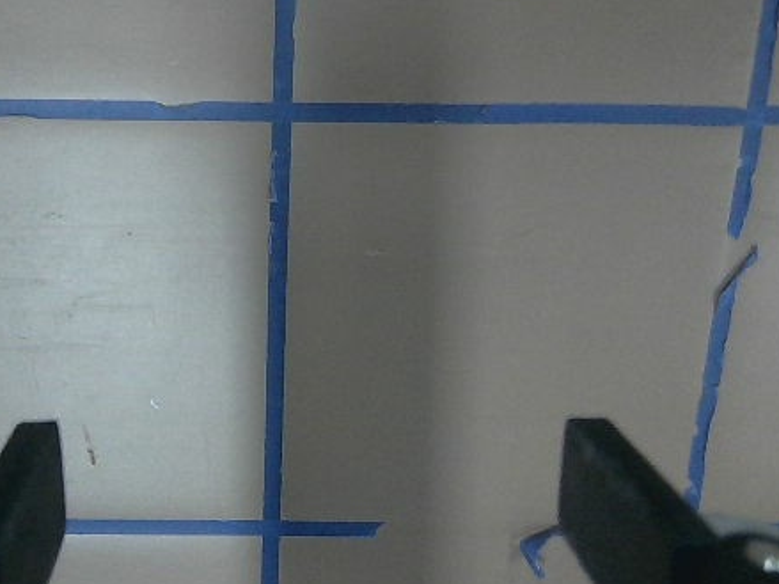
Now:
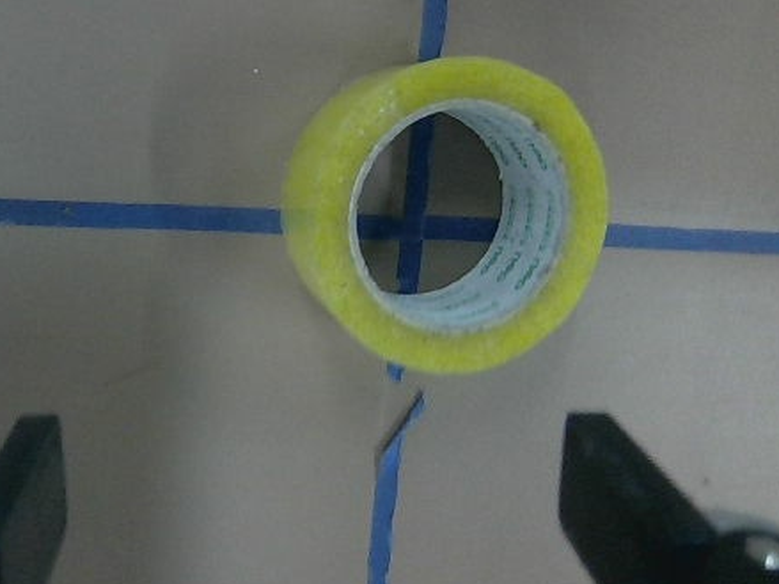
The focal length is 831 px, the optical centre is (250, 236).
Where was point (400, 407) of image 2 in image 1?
[737, 258]
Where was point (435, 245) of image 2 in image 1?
[775, 132]
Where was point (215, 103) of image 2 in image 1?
[602, 22]
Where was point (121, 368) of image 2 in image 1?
[521, 229]
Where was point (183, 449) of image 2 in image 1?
[564, 290]
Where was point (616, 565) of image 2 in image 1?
on the gripper
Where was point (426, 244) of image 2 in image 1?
[766, 131]
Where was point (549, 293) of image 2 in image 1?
out of view
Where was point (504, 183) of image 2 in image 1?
out of view
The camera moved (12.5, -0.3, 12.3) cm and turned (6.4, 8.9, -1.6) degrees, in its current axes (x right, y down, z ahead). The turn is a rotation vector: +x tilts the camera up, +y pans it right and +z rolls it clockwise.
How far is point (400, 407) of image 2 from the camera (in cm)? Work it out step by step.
Same point in image 1: (737, 258)
Lens distortion: small
Without the rotation = (737, 258) rotated by (-6.4, -8.9, 1.6) degrees = (579, 358)
Disparity in x = 579 - 400 = 179 px
Pixels from centre = 579 - 250 = 329 px
Depth = (focal length × move right - pixels from centre × move ahead) / disparity = (831 × 12.5 - 329 × 12.3) / 179 = (10387.5 - 4046.7) / 179 = 6340.8 / 179 = 35.4 cm
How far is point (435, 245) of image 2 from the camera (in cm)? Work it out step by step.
Same point in image 1: (775, 132)
Lens distortion: small
Without the rotation = (775, 132) rotated by (-6.4, -8.9, 1.6) degrees = (608, 242)
Disparity in x = 608 - 435 = 173 px
Pixels from centre = 608 - 250 = 358 px
Depth = (focal length × move right - pixels from centre × move ahead) / disparity = (831 × 12.5 - 358 × 12.3) / 173 = (10387.5 - 4403.4) / 173 = 5984.1 / 173 = 34.6 cm
